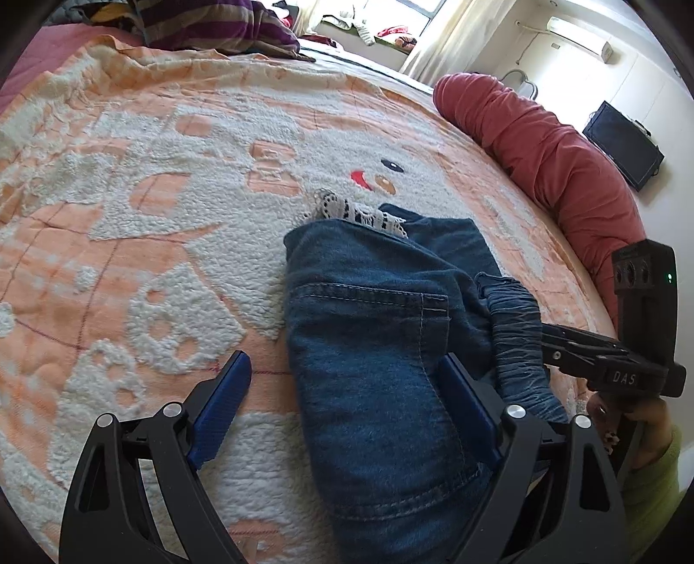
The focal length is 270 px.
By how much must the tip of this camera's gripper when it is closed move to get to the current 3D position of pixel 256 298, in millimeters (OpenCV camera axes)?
(-47, -28, 9)

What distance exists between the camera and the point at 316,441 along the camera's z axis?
3.40 inches

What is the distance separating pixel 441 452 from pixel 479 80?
3.217ft

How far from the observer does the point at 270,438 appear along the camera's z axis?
0.099 m

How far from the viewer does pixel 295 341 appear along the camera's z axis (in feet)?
0.363

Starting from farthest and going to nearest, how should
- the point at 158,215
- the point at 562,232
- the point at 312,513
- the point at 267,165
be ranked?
the point at 562,232
the point at 267,165
the point at 158,215
the point at 312,513

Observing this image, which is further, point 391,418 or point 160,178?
point 160,178

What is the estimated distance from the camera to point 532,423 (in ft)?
0.193

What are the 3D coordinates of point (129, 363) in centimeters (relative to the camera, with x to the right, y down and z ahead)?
(-9.9, 3.5, 9.0)

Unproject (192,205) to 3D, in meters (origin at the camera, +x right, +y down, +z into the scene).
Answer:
(-0.107, -0.057, 0.160)

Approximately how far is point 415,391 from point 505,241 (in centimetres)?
32.9

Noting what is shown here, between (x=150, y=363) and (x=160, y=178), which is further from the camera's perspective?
(x=160, y=178)

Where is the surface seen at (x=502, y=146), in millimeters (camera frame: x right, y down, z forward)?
(479, -425, 624)

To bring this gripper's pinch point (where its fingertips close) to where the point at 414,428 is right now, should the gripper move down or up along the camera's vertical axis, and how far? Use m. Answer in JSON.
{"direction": "down", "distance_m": 0.019}

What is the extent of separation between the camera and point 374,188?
0.845ft

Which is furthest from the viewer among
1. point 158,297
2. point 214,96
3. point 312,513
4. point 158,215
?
point 214,96

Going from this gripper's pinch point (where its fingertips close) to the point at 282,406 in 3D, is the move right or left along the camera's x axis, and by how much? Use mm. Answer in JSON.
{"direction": "left", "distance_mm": 28}

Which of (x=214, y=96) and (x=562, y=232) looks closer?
(x=214, y=96)

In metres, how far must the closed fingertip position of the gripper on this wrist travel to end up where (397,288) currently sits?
0.043

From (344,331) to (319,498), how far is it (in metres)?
0.078

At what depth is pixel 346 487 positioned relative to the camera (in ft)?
0.241

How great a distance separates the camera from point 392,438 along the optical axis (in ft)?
0.279

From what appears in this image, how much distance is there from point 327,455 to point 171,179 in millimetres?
214

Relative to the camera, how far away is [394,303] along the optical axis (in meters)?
0.118

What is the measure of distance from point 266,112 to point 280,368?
32.5 centimetres

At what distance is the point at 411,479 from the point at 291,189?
0.212 meters

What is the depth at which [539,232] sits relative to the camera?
1.492ft
